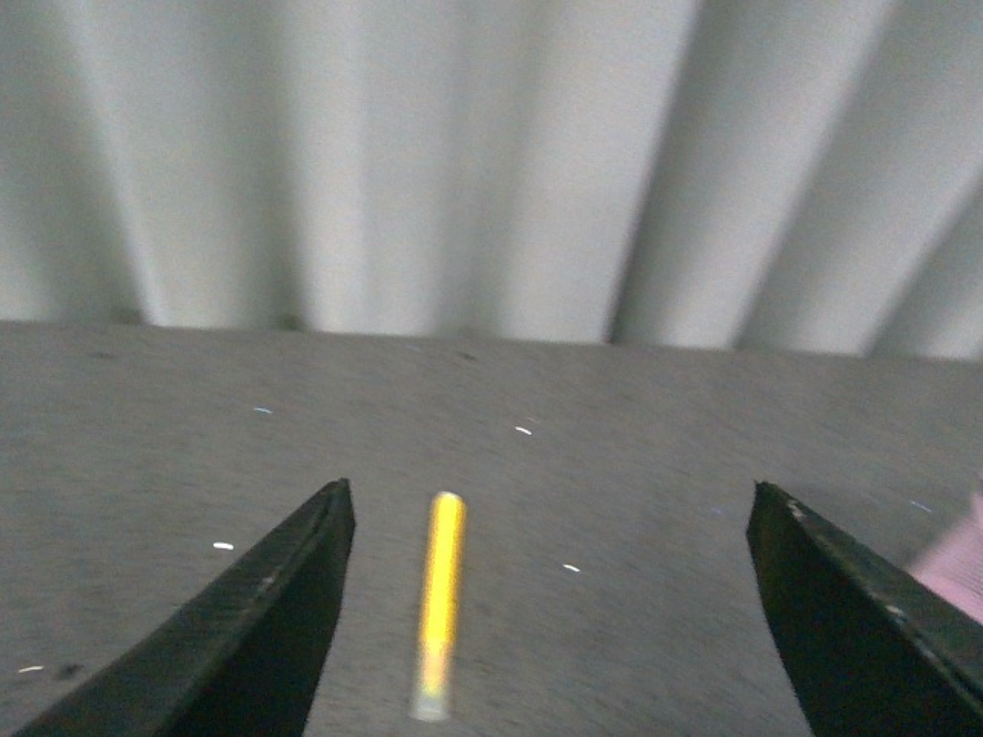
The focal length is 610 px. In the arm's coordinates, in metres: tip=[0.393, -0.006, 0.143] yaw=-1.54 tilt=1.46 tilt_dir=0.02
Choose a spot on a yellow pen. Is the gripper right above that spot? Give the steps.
Yellow pen: at (441, 622)
Where the gripper would land: below the picture
Gap right in the picture ≈ -0.001 m
Gap up in the picture ≈ 0.119 m
Picture right, in the arm's axes = (cos(yaw), sin(yaw)) = (cos(-1.54), sin(-1.54)) = (0.031, -1.000)
Picture up, in the arm's axes = (-sin(yaw), cos(yaw)) = (1.000, 0.031)
Move = gap right × picture right + gap up × picture up = -0.001 × (0.031, -1.000) + 0.119 × (1.000, 0.031) = (0.119, 0.005) m
Target = tip + move = (0.393, -0.006) + (0.119, 0.005) = (0.512, -0.001) m
Length of the move = √(0.119² + 0.005²) = 0.119 m
Lined up (within 0.02 m)? 0.119 ≥ 0.02, so no
